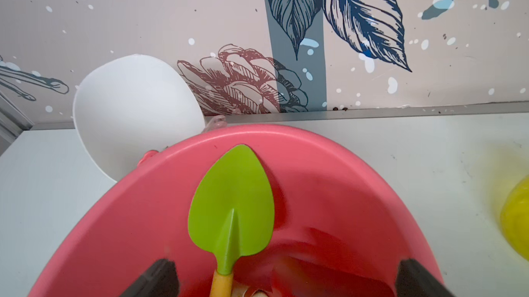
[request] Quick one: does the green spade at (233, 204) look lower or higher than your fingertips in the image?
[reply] Higher
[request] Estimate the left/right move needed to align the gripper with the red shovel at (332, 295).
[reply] Right: 2.8 cm
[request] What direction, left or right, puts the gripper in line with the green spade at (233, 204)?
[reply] Left
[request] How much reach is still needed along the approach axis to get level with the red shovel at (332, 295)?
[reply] 4.0 cm
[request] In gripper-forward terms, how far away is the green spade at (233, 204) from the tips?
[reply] 10.5 cm
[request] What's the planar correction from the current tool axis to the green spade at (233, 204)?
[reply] Left: 4.7 cm and down: 6.7 cm
